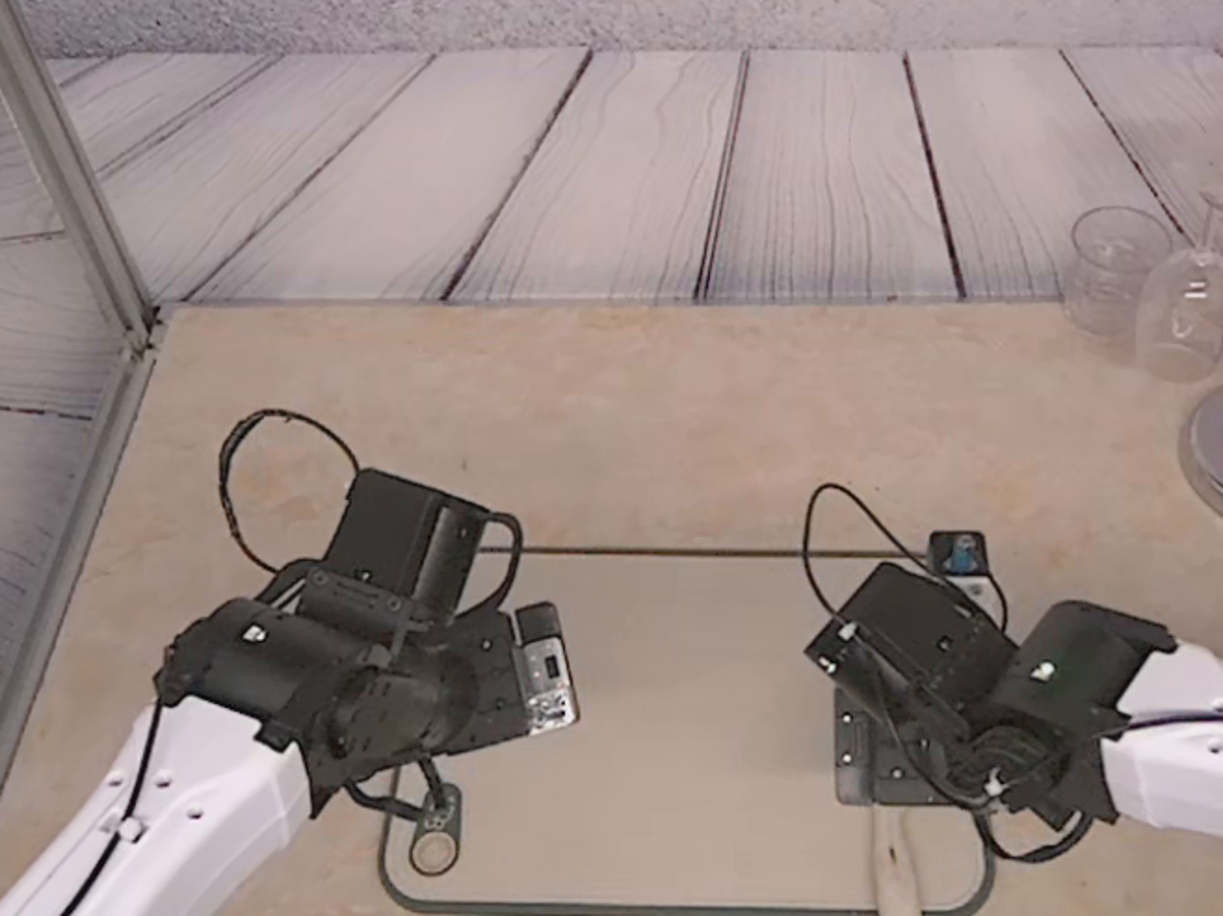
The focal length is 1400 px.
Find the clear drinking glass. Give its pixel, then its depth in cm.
(1106, 246), 121.9 cm
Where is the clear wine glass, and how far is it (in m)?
(1186, 305), 1.037 m
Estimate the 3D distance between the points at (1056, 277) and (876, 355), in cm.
18.6
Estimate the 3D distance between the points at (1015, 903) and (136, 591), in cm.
67.2
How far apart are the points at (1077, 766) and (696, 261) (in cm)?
74.6
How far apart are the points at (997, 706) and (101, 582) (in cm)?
75.3
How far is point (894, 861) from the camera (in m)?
0.880
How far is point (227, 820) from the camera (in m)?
0.504
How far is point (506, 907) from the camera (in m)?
0.891
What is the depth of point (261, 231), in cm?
121.5
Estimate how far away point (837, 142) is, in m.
1.145
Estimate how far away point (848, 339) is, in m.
1.218
